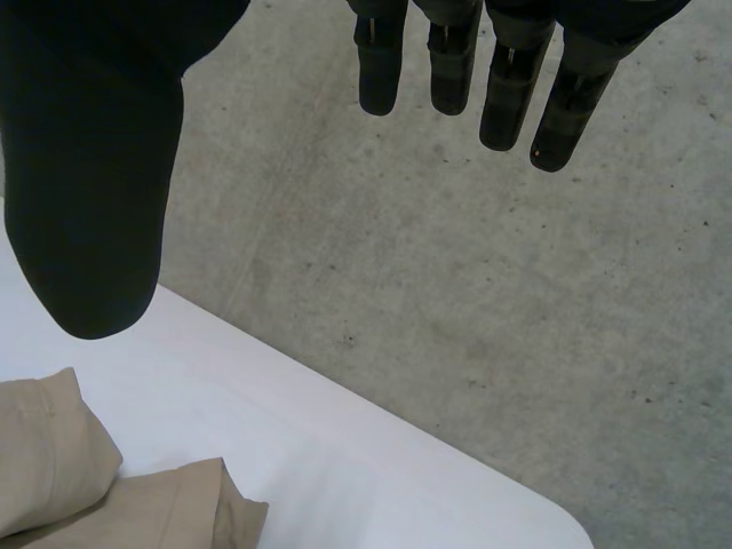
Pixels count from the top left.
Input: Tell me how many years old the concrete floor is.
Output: Can't tell from the photo
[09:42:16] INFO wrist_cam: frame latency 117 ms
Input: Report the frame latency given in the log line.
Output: The frame latency is 117 ms.
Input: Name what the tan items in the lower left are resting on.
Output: A white tabletop
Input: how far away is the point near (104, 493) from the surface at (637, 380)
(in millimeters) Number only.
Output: 675
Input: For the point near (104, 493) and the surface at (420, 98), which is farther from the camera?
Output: surface at (420, 98)
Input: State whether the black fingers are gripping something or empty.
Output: Empty
